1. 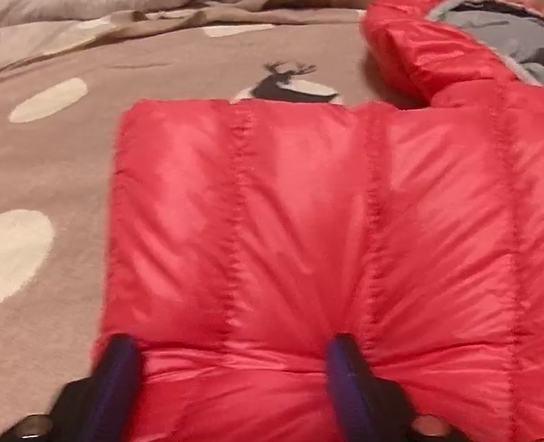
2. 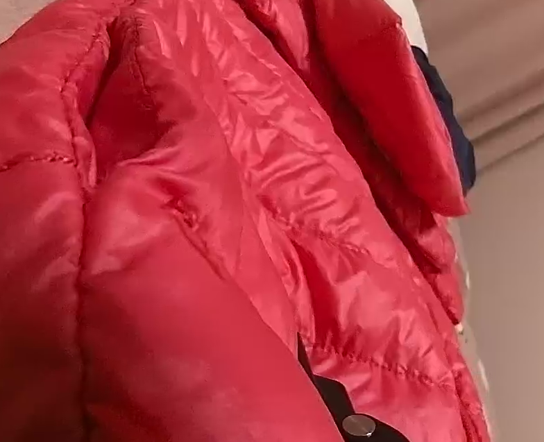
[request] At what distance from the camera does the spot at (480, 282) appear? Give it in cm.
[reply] 132.9
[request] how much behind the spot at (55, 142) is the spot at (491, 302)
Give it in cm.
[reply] 118.0
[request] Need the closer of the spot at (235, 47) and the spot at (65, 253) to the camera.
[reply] spot at (65, 253)
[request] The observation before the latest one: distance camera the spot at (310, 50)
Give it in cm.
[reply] 31.8
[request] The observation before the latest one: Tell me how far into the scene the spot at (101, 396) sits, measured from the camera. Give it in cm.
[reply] 8.3
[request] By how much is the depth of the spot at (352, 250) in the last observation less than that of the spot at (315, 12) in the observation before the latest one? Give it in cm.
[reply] 23.1
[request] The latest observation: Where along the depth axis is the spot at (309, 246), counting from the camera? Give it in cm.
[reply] 13.3
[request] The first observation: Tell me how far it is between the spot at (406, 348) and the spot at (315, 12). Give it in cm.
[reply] 35.4
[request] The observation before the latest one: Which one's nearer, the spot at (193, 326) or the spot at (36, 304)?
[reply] spot at (193, 326)
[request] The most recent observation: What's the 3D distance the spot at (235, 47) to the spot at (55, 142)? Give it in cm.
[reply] 11.1
